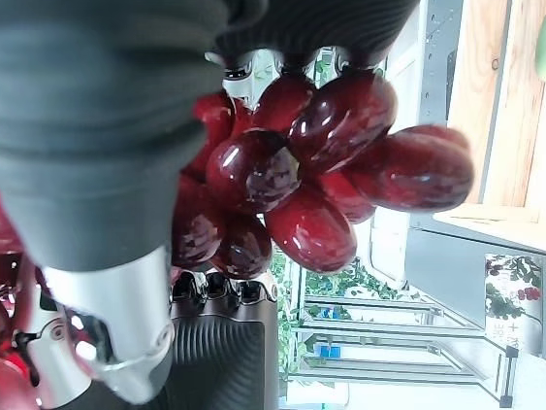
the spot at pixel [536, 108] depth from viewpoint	47 centimeters
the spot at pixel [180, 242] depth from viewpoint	8 centimeters
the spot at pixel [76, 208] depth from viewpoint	5 centimeters
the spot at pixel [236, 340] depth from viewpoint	13 centimeters
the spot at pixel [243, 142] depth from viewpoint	8 centimeters
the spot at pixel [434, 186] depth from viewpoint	9 centimeters
